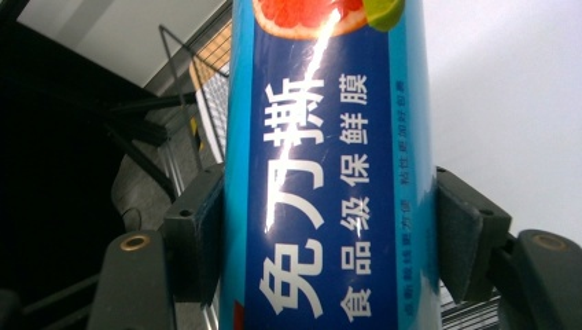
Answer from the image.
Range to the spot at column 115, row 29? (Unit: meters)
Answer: Looks like 1.212 m.
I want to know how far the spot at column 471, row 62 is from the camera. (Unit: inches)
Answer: That's 10.4 in.
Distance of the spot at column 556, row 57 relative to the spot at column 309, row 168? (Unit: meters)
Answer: Roughly 0.279 m in a straight line.
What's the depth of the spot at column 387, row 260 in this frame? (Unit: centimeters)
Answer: That's 6.2 cm.
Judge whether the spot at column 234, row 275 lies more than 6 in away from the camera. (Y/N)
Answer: N
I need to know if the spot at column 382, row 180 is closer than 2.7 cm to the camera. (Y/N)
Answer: N
